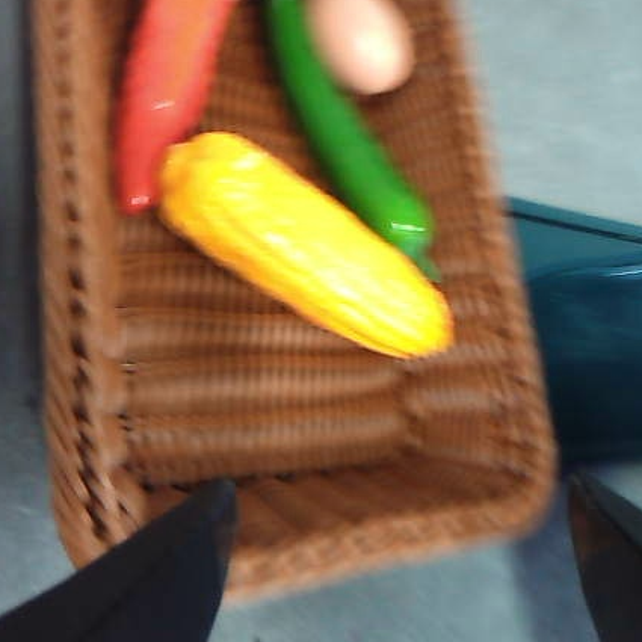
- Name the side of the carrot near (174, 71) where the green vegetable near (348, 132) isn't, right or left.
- Left
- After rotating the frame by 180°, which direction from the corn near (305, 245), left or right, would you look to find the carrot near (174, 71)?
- Right
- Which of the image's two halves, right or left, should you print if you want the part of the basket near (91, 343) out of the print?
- Right
